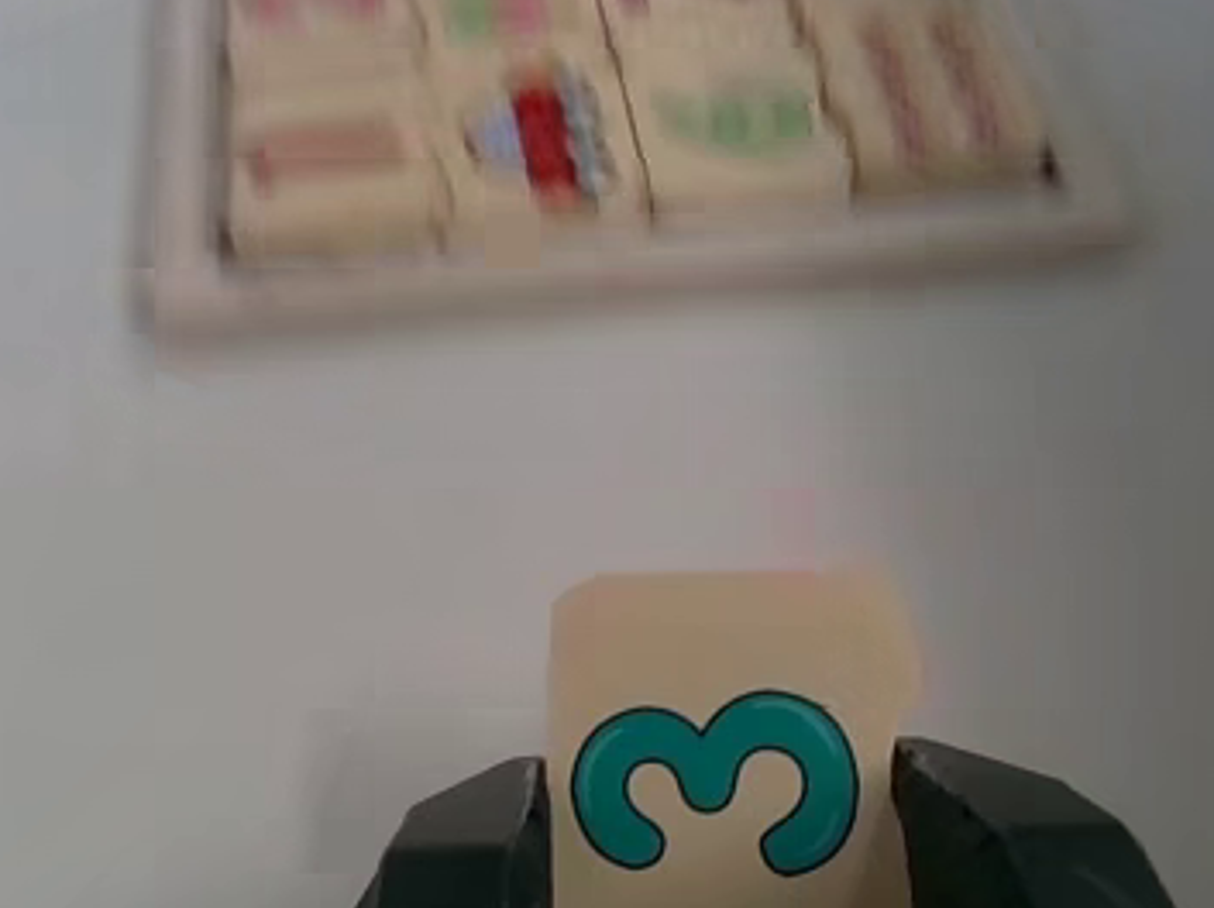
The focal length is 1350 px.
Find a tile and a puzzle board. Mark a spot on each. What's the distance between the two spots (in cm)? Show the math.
Tile: pixel (331, 170), depth: about 18.2 cm
Puzzle board: pixel (607, 67), depth: about 19.5 cm
Gap in the image plane: about 4.3 cm
Depth gap = 19.5 - 18.2 = 1.3 cm
Straight-line distance = sqrt(gap in the image plane^2 + depth gap^2) = sqrt(4.3^2 + 1.3^2) = 4.5 cm
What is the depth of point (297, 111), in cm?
18.9
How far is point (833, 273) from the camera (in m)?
0.18
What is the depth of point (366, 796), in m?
0.14
